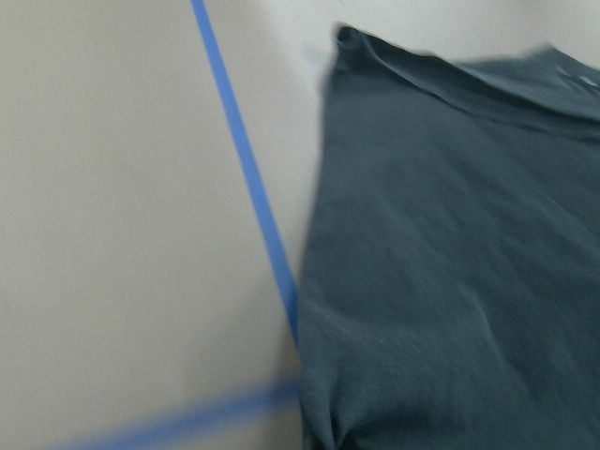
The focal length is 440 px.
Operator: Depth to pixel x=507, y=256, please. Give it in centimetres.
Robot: 25.6
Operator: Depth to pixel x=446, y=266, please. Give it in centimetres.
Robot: 25.0
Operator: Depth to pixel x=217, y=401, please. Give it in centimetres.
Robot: 21.1
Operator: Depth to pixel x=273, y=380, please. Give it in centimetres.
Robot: 21.7
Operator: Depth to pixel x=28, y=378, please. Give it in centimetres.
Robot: 21.3
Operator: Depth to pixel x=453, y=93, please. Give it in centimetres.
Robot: 32.6
